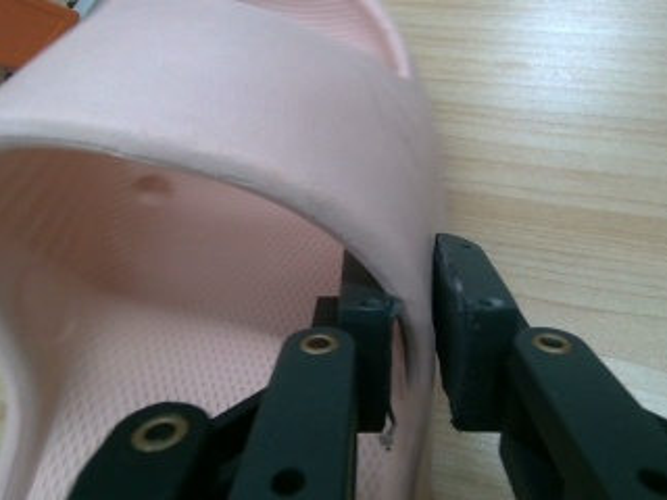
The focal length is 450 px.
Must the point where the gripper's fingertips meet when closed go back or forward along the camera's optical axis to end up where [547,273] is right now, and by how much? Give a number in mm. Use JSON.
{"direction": "forward", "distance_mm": 22}

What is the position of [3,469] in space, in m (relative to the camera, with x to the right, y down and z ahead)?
(-0.081, 0.054, 0.119)

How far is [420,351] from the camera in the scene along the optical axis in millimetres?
86

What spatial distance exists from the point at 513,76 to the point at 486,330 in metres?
0.133

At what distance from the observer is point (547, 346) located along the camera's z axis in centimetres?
6.9

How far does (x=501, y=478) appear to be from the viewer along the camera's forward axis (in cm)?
11.3

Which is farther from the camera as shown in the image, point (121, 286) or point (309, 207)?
point (121, 286)

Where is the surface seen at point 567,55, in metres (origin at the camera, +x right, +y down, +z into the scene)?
(0.091, -0.076, 0.167)

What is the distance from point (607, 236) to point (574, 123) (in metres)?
0.045

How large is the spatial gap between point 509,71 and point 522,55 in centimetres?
1.0

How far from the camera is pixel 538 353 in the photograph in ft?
0.217

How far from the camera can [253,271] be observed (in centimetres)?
16.1

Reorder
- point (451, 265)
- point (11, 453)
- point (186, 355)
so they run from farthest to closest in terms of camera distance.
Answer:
point (186, 355)
point (11, 453)
point (451, 265)

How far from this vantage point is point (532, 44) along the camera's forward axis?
0.173 metres

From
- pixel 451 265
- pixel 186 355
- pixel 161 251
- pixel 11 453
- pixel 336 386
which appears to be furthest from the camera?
pixel 161 251

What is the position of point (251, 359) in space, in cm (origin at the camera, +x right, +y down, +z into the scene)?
(-2.5, 3.4, 14.2)

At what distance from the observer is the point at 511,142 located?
15.6 centimetres

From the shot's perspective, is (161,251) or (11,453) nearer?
(11,453)

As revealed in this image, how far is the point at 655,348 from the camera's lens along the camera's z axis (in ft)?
0.386

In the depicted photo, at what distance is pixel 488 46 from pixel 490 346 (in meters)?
0.148

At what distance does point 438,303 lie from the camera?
88mm

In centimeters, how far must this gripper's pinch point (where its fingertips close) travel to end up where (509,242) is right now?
4.8

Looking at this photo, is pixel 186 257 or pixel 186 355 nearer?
pixel 186 355

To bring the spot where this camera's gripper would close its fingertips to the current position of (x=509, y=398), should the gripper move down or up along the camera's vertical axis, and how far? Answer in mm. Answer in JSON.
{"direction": "down", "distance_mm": 18}

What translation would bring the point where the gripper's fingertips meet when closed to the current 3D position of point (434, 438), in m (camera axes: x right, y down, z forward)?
(0.009, 0.045, 0.010)

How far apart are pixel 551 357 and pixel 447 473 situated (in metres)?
0.067

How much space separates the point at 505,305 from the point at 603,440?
0.027 meters
